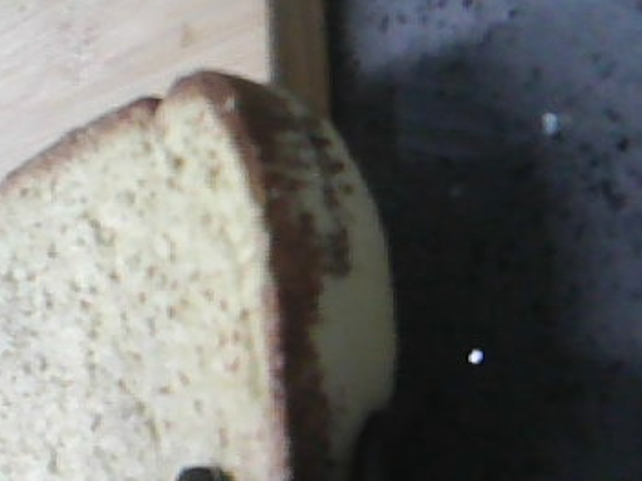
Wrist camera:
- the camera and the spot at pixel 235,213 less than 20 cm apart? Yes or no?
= Yes
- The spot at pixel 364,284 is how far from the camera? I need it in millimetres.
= 104
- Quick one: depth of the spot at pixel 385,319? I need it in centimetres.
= 10.7
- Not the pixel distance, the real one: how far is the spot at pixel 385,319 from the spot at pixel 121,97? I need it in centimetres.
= 11.0
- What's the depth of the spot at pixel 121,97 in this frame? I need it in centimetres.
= 19.6
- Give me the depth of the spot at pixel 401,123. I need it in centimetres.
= 16.5
